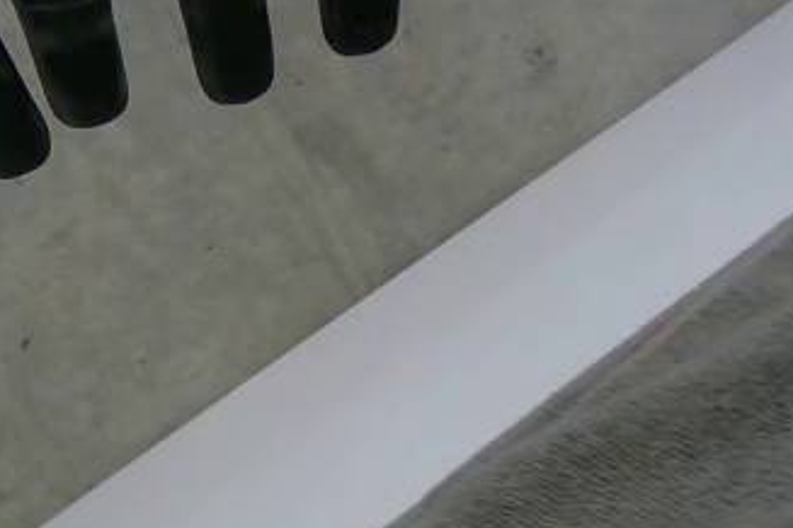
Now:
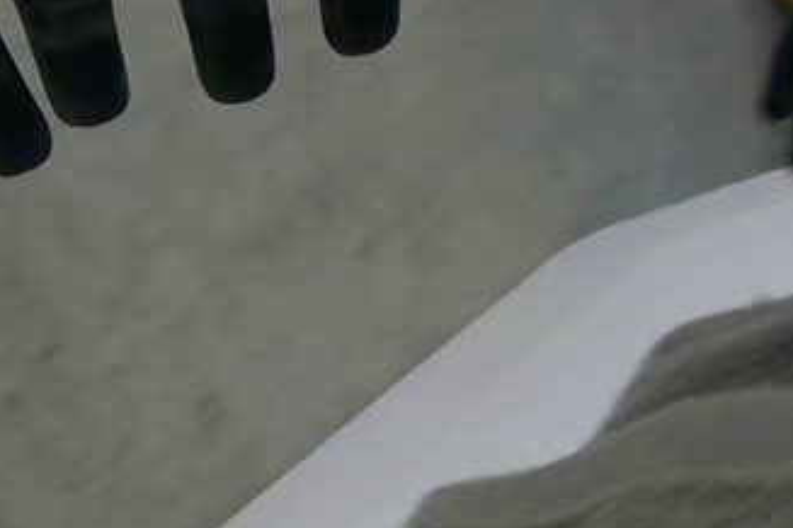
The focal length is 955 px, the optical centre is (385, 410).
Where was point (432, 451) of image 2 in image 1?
[760, 110]
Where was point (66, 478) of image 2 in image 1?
[389, 125]
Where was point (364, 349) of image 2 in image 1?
[669, 27]
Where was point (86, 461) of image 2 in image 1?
[406, 111]
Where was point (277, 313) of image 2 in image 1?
out of view
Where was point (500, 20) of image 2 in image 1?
out of view
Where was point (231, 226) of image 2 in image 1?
out of view
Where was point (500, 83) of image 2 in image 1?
out of view
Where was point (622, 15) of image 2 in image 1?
out of view
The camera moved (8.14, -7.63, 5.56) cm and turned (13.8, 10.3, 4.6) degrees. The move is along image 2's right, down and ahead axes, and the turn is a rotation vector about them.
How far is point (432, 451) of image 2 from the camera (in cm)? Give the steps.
Match in image 1: (760, 110)
Lens distortion: small
With the camera's turn undone = (760, 110) rotated by (-13.8, -10.3, -4.6) degrees = (547, 338)
Parallax in x = 547 - 432 = 115 px
Pixels from centre = 547 - 385 = 162 px
Depth = (focal length · move right - pixels from centre · move ahead) / parallax = (955 · 8.14 - 162 · 5.56) / 115 = (7773.7 - 900.72) / 115 = 6872.98 / 115 = 59.8 cm
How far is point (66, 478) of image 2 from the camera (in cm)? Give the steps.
Match in image 1: (389, 125)
Lens distortion: small
With the camera's turn undone = (389, 125) rotated by (-13.8, -10.3, -4.6) degrees = (205, 368)
Parallax in x = 205 - 66 = 139 px
Pixels from centre = 205 - 385 = -180 px
Depth = (focal length · move right - pixels from centre · move ahead) / parallax = (955 · 8.14 - (-180) · 5.56) / 139 = (7773.7 - (-1000.8)) / 139 = 8774.5 / 139 = 63.1 cm
